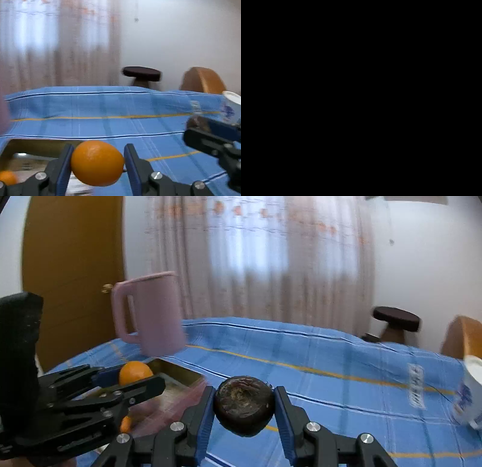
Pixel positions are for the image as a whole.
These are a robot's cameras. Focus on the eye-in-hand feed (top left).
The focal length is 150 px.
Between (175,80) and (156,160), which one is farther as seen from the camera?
(175,80)

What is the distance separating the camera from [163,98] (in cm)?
44.5

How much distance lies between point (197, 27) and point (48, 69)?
238.6cm

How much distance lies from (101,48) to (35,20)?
116.9 cm

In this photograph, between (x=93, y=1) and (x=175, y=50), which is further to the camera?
(x=175, y=50)

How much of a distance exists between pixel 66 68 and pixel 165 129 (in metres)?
1.224

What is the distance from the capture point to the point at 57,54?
1.266 metres

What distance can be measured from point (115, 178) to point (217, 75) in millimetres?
1662

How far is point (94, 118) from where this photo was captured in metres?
0.378

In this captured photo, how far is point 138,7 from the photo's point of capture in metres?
2.265

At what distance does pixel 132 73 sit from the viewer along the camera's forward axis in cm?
211.4

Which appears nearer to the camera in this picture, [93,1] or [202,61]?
[93,1]

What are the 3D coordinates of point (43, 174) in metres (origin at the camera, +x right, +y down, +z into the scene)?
(-0.043, 0.044, 0.068)

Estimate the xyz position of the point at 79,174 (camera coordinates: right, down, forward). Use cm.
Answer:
(-2.8, 5.4, 9.2)

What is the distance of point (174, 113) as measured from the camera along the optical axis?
0.433 metres

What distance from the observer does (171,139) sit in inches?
12.82

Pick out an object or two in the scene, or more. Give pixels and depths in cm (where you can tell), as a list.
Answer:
- blue striped tablecloth (103, 112): 39.7 cm
- shallow gold tray (30, 146): 20.9 cm
- dark stool (142, 75): 210.0 cm
- white paper cup (232, 107)

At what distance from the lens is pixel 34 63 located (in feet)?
3.439
